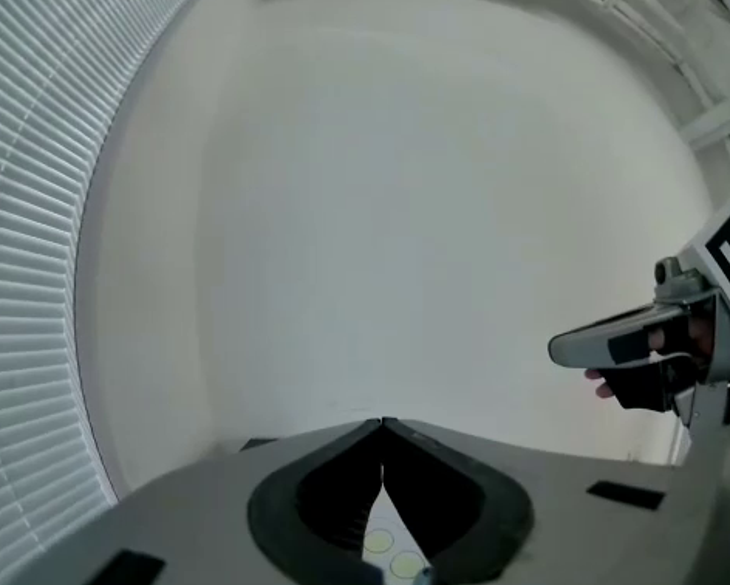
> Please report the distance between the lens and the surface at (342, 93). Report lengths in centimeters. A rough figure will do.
56 centimeters.
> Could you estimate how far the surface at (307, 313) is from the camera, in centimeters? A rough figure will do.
49 centimeters.
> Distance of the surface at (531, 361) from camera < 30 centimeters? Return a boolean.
False
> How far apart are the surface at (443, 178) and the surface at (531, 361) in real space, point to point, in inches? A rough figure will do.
19 inches.
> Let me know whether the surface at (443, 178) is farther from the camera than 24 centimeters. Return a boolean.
True
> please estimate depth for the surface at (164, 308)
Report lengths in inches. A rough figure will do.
15 inches.
